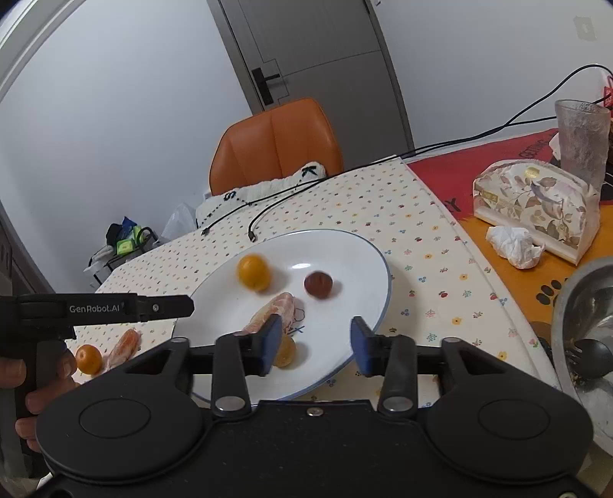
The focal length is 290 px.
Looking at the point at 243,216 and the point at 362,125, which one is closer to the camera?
the point at 243,216

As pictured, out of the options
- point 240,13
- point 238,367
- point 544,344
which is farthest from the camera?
point 240,13

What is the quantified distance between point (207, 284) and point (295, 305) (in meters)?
0.104

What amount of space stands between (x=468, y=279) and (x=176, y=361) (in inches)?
9.08

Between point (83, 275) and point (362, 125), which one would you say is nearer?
point (362, 125)

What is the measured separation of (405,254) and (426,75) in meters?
1.225

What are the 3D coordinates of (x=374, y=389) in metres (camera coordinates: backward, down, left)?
(-0.179, 0.095, -0.041)

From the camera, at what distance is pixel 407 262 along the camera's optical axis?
0.901 feet

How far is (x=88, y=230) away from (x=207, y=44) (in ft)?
5.500

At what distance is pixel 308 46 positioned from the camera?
4.345ft

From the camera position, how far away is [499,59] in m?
0.570

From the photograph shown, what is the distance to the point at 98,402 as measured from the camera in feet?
0.146

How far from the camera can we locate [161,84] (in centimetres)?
134.4

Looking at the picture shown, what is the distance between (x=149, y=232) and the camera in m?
1.792

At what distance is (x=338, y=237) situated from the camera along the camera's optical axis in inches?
11.30

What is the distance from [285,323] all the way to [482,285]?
0.171 m

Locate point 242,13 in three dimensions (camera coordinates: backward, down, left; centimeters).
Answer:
(-116.5, -136.9, 41.6)

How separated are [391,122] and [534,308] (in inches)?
66.36

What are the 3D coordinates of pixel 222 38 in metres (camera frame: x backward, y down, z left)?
(-1.239, -1.231, 0.531)

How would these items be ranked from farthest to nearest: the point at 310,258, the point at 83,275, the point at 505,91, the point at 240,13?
the point at 83,275
the point at 240,13
the point at 505,91
the point at 310,258

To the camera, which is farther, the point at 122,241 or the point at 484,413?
the point at 122,241

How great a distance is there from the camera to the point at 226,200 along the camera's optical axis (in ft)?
2.804

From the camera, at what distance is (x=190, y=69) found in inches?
52.20
